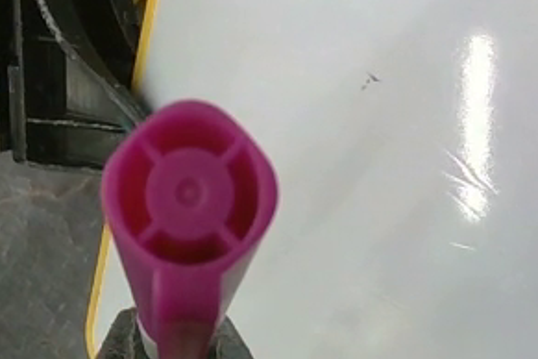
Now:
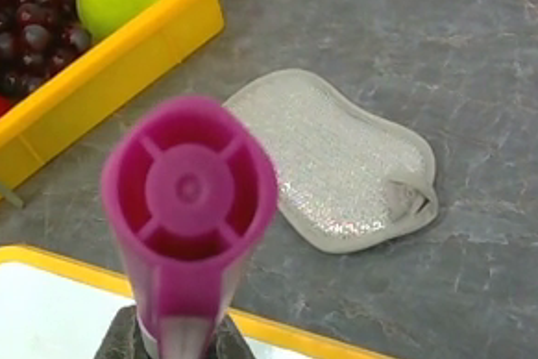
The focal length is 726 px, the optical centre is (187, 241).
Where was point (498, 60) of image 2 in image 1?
out of view
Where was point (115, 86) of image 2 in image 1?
out of view
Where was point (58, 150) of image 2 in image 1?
out of view
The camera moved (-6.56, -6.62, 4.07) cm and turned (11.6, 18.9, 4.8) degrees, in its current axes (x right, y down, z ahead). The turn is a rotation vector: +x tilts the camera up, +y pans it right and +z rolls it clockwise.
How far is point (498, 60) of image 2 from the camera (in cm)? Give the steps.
Same point in image 1: out of view, so can't triangulate
Estimated depth ≈ 45.5 cm
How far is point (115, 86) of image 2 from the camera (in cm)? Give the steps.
Same point in image 1: out of view, so can't triangulate
Estimated depth ≈ 51.6 cm
